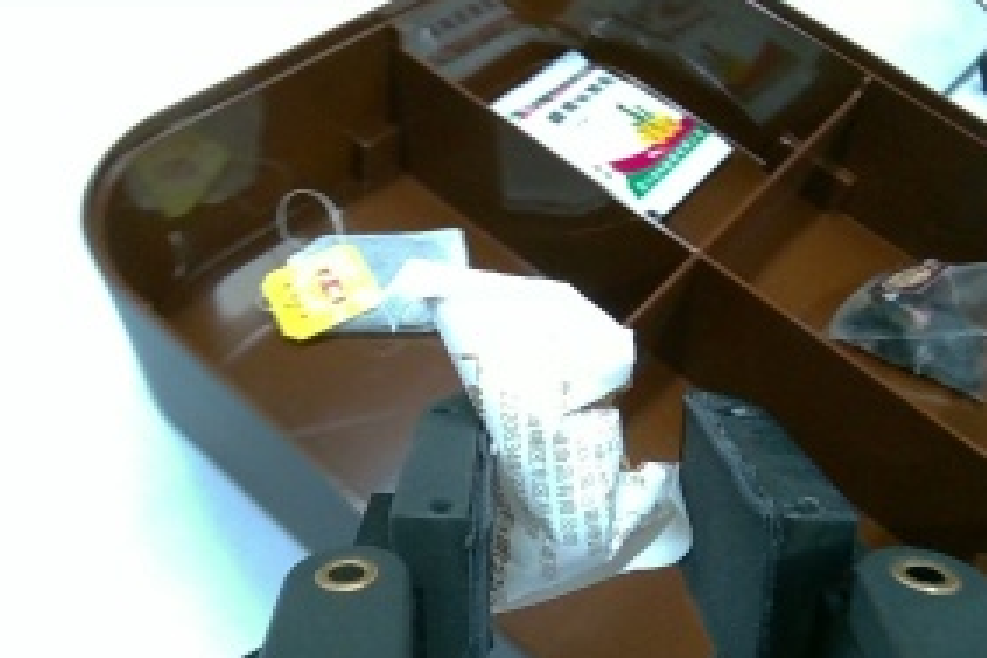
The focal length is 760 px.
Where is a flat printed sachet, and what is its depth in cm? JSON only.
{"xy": [621, 131], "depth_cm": 30.4}
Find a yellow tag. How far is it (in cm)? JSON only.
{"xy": [320, 288], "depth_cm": 24.0}
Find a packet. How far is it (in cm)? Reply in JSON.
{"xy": [551, 428], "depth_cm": 9.5}
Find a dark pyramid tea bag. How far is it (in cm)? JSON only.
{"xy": [929, 316], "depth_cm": 25.8}
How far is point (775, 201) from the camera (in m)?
0.269
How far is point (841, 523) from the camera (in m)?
0.074
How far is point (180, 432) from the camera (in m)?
0.218
